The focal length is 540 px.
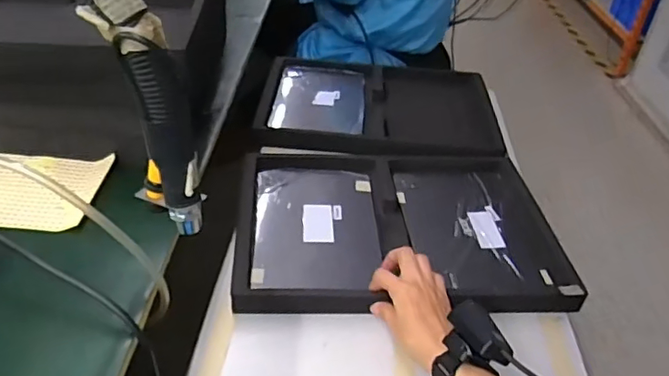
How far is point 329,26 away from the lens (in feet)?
4.586

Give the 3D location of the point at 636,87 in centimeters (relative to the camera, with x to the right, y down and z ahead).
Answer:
(135.7, -44.9, 247.7)

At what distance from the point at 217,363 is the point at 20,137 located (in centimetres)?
36.5

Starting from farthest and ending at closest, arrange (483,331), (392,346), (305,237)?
(305,237) → (392,346) → (483,331)

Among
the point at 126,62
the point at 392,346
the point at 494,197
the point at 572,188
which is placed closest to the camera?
the point at 126,62

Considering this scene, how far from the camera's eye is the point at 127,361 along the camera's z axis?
17.56 inches

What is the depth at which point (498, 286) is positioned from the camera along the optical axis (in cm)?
67.4

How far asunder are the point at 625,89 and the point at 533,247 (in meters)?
2.187

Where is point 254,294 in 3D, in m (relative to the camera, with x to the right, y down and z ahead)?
(-0.094, 0.126, 0.638)

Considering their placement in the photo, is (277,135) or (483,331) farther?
(277,135)

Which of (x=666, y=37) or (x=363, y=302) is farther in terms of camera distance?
(x=666, y=37)

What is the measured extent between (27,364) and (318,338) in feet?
0.963

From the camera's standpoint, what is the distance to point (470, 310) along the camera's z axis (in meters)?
0.519

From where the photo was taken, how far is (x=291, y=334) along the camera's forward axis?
62.0cm

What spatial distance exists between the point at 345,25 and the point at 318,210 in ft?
2.290

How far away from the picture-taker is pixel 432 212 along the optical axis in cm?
79.2

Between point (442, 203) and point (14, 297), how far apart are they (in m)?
0.562

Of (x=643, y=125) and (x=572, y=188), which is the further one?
(x=643, y=125)

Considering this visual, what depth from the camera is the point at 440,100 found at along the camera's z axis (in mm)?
1093

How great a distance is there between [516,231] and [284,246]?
0.324m

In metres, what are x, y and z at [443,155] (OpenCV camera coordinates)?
(0.184, -0.055, 0.922)

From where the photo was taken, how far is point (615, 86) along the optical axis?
2.615 m

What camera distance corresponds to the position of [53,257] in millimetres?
540
